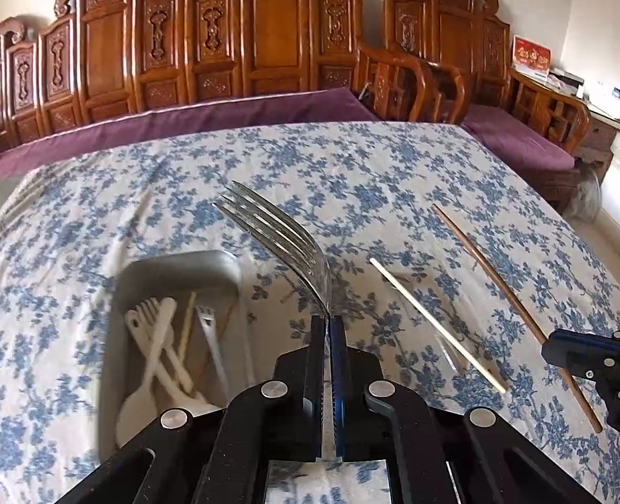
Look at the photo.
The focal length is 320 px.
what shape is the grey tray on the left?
rectangular with rounded corners
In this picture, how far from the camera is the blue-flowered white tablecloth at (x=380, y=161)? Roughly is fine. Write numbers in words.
fifty-four centimetres
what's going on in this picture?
a black gripper holds up a metal fork over a table with a floral cloth, with a tray of utensils and some loose sticks lying on it.
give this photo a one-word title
cutlery
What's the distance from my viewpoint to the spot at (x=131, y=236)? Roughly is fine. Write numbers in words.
thirty-eight centimetres
